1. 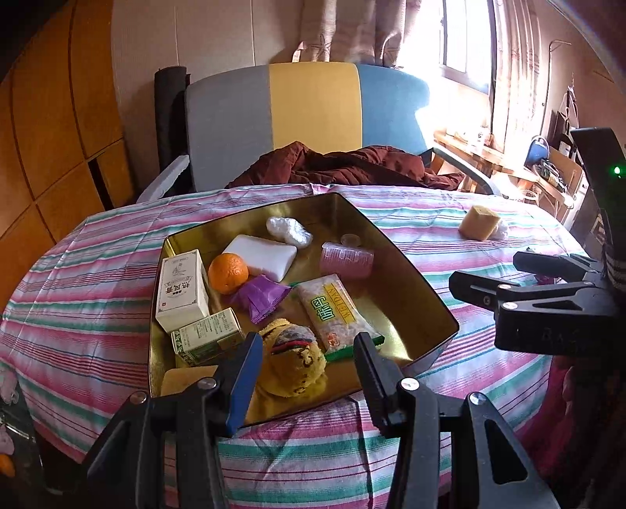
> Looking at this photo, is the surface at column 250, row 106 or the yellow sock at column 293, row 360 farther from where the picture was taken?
the surface at column 250, row 106
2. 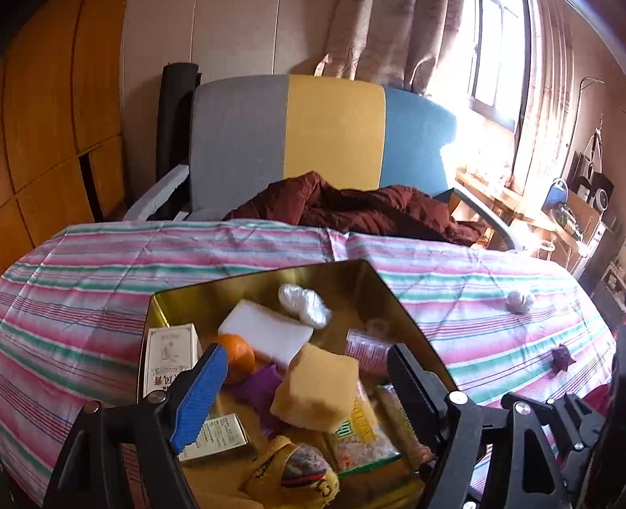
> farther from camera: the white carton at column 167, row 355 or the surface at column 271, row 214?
the surface at column 271, row 214
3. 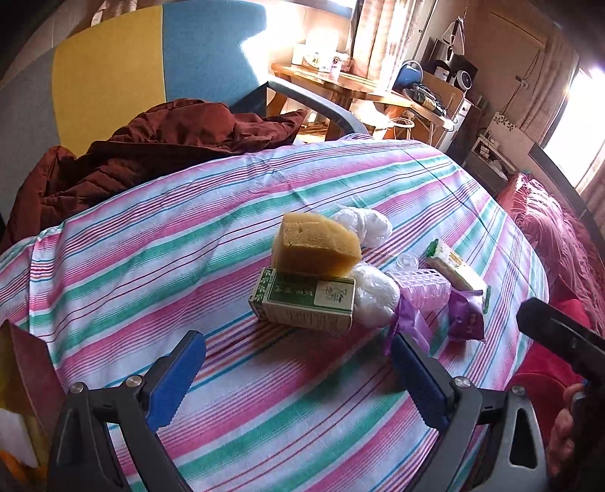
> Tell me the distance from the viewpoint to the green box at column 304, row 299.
approximately 155 mm
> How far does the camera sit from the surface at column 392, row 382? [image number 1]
approximately 77 mm
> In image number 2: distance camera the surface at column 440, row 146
approximately 920 mm
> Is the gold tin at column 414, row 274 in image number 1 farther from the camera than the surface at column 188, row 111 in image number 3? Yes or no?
no
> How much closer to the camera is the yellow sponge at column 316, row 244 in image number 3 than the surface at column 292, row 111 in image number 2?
668 mm
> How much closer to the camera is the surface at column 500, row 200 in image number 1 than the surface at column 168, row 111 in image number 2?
276 mm
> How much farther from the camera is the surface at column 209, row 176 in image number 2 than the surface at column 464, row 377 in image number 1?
694 mm
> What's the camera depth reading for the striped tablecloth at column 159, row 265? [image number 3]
approximately 184 mm
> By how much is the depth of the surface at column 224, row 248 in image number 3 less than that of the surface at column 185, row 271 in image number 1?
43 mm
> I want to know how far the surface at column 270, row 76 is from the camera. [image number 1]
approximately 733 mm
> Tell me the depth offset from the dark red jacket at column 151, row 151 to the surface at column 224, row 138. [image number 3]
approximately 83 mm
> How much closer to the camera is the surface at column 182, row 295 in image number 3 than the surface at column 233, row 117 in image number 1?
632 mm
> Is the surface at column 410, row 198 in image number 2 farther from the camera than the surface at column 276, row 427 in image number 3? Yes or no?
yes
